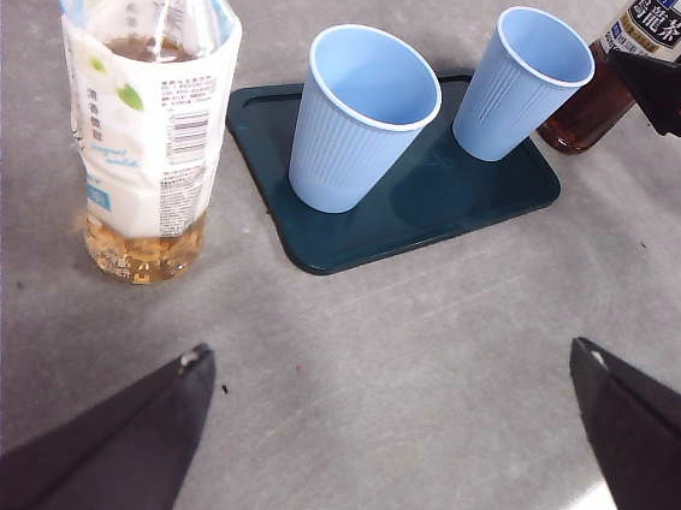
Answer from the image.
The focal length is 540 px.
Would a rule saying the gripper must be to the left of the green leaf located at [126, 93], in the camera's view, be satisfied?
No.
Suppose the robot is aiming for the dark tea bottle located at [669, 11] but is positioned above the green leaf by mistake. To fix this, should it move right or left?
Right.
